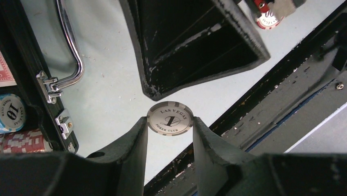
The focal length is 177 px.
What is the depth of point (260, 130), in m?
0.28
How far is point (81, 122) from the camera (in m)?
0.23
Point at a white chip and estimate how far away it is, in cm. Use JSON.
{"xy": [170, 117], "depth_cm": 14.5}
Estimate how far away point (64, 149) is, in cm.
20.1
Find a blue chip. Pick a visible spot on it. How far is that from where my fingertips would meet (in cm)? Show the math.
Where the fingertips would meet: at (171, 119), depth ≈ 14.9 cm
Blue chip: at (10, 112), depth ≈ 17.6 cm
Ahead = object depth - fingertip depth = 17.6 - 14.9 = 2.7 cm
Right of the fingertips ≈ -16.4 cm
Down from the fingertips ≈ -0.3 cm
Distance = √(ahead² + right² + down²) = √(2.7² + (-16.4)² + (-0.3)²) = 16.6 cm
